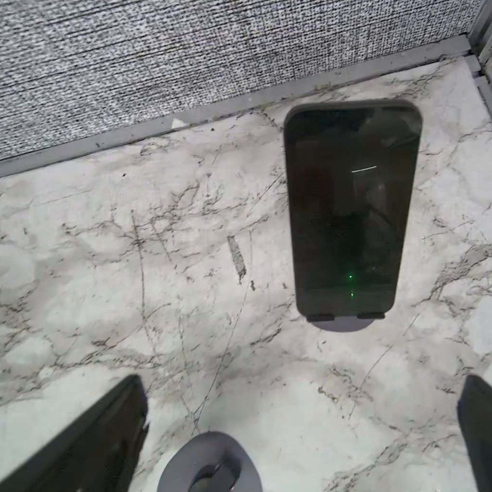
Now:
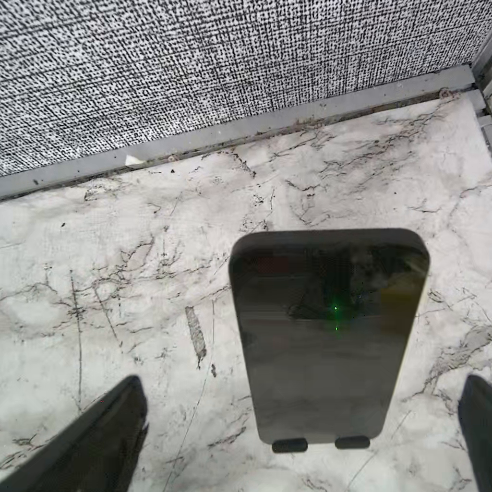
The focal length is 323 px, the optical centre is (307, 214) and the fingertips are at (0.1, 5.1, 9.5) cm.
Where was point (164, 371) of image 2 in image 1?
[212, 287]
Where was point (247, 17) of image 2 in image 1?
out of view
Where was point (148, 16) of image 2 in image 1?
out of view
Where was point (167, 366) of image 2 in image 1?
[214, 283]
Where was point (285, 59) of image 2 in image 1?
[306, 31]
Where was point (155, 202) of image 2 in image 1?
[199, 155]
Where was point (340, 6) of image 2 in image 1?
out of view
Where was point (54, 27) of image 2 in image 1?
[127, 3]
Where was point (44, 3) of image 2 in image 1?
out of view
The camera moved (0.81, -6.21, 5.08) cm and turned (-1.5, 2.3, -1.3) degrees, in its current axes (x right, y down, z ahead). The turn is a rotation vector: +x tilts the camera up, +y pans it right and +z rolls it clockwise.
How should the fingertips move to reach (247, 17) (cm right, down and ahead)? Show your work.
Same point in image 1: out of view, so can't triangulate
Depth: about 23.1 cm
Right of the camera: about -4.3 cm
Down from the camera: about -13.2 cm
From the fingertips = (right, down, depth) - fingertips = (-4.3, -13.2, 23.1) - (0.1, 5.1, 9.5) = (-4.4, -18.3, 13.6) cm
Is that point where the fingertips would close? no
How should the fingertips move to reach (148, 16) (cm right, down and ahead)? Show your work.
Same point in image 1: out of view, so can't triangulate
Depth: about 21.2 cm
Right of the camera: about -10.5 cm
Down from the camera: about -12.1 cm
From the fingertips = (right, down, depth) - fingertips = (-10.5, -12.1, 21.2) - (0.1, 5.1, 9.5) = (-10.6, -17.2, 11.7) cm
Is that point where the fingertips would close? no
